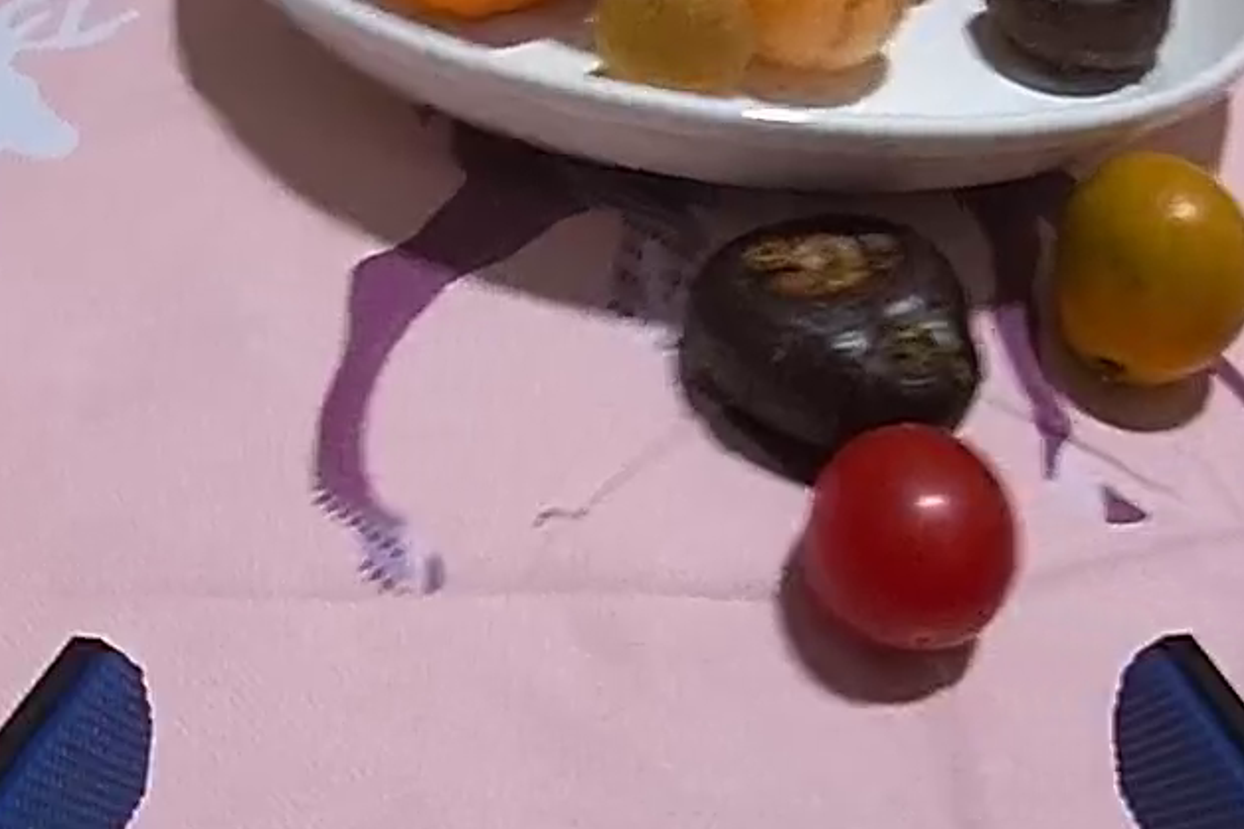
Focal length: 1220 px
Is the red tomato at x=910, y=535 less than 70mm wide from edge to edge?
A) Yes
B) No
A) Yes
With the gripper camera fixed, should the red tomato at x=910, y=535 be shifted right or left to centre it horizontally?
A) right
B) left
B) left
